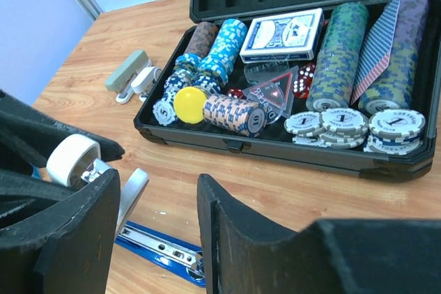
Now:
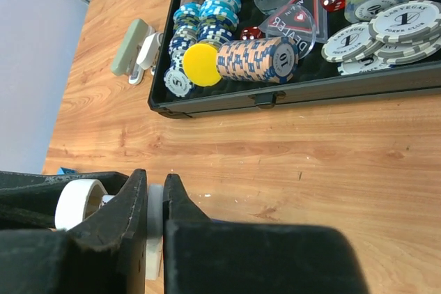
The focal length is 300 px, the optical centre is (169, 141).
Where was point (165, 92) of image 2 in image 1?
[150, 117]
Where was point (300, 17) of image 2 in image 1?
[275, 94]
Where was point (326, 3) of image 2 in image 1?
[295, 90]
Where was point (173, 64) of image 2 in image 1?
[165, 96]
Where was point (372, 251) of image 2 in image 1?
hidden
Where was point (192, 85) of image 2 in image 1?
[176, 118]
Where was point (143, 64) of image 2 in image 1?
[136, 88]
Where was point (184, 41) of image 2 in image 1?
[180, 81]
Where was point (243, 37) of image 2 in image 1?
[229, 94]
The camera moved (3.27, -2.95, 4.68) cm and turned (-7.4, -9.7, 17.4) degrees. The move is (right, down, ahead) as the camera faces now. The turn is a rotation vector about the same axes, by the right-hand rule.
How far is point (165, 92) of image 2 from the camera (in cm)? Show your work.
Match in image 1: (150, 117)
Lens distortion: small
Without the rotation = (150, 117) rotated by (7.4, 9.7, -17.4) degrees = (188, 77)
Parallax in x = 188 − 165 = 23 px
Pixels from centre = 188 − 169 = 19 px
Depth = (focal length × move right − pixels from centre × move ahead) ÷ parallax = (300 × 3.27 − 19 × 4.68) ÷ 23 = (981 − 88.92) ÷ 23 = 892.08 ÷ 23 = 38.8 cm
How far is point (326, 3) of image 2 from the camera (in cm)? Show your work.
Match in image 1: (295, 90)
Lens distortion: small
Without the rotation = (295, 90) rotated by (7.4, 9.7, -17.4) degrees = (335, -6)
Parallax in x = 335 − 326 = 9 px, too small to triangulate
Depth by eye ≈ 24.9 cm
